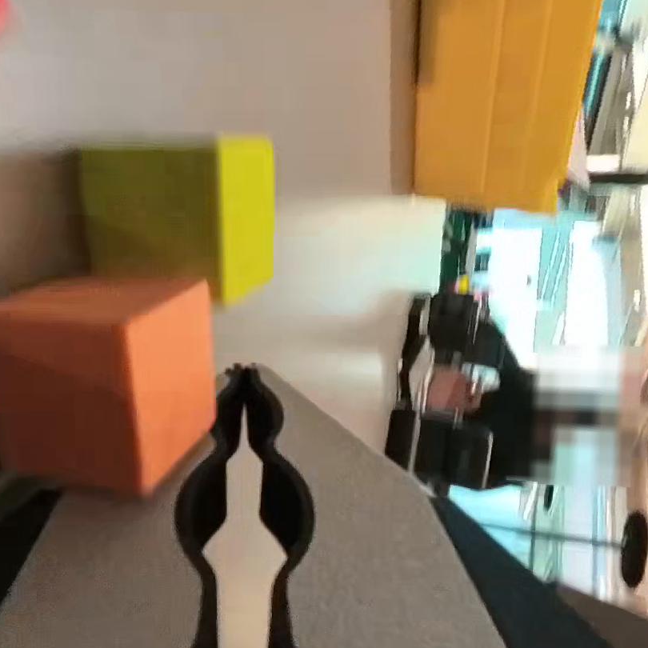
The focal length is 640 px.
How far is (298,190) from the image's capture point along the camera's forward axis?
0.226 meters

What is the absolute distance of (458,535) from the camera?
0.087m

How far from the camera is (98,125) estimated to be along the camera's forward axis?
4.30 inches

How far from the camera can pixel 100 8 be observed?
0.357 feet

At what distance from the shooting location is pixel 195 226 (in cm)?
10.2
